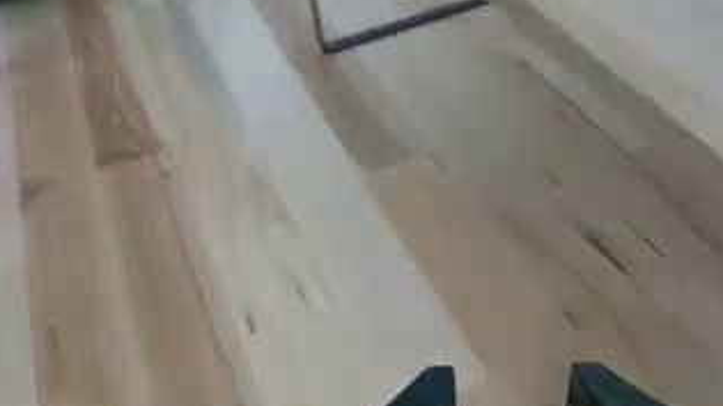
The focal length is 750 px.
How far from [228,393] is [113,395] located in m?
0.05

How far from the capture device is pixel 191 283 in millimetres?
367

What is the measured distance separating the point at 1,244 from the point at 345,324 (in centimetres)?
20.2

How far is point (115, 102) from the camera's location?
0.51 metres

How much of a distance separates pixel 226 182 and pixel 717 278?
260mm

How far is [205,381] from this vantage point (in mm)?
319

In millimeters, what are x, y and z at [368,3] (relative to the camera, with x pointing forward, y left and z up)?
(560, -7, 145)

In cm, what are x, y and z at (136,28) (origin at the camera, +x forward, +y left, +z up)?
(58.0, 16.3, 12.7)

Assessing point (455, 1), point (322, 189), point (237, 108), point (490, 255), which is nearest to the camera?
point (490, 255)

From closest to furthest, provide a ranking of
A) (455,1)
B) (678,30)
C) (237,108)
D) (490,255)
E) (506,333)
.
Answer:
1. (678,30)
2. (506,333)
3. (490,255)
4. (237,108)
5. (455,1)

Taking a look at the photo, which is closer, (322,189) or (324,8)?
(322,189)

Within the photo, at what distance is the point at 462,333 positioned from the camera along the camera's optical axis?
1.039ft

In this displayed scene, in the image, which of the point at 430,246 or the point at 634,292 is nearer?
the point at 634,292

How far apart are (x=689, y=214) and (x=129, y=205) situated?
294mm

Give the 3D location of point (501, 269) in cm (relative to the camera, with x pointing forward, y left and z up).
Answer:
(34.1, -6.6, -3.1)

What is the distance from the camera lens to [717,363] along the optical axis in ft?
0.93

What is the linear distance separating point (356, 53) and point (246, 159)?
121 millimetres

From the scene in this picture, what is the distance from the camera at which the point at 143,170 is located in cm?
44.2

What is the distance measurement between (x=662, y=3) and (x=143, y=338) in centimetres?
25.8

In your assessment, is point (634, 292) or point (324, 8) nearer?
point (634, 292)

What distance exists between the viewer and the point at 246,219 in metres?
0.40

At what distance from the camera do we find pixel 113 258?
38.9cm

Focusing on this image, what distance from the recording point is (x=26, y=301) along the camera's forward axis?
37.5cm
